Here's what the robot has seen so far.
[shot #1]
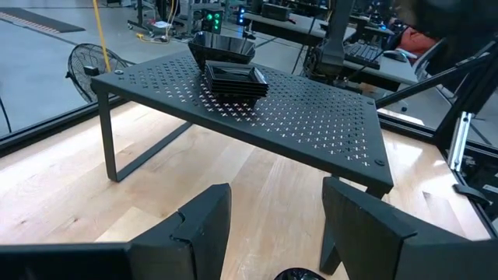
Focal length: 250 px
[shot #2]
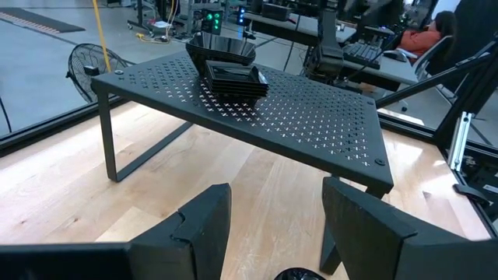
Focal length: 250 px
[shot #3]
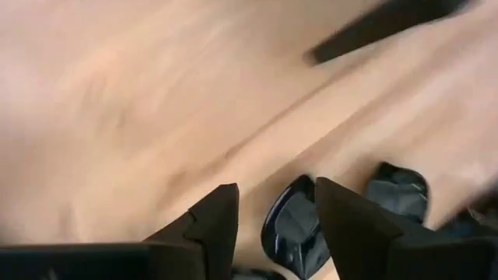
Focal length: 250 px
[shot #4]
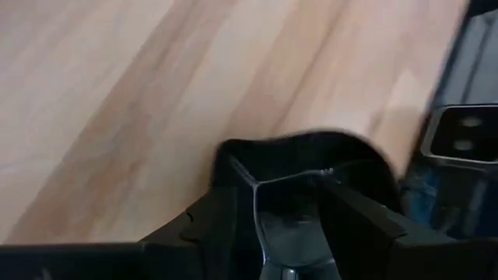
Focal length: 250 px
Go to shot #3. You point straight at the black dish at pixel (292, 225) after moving 1 inch right and 4 inches down.
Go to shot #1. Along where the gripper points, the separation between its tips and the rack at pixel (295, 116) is 7 inches.
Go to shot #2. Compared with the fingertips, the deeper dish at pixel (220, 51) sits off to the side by 2 inches left.
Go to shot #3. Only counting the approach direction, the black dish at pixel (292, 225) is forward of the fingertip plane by 4 inches.
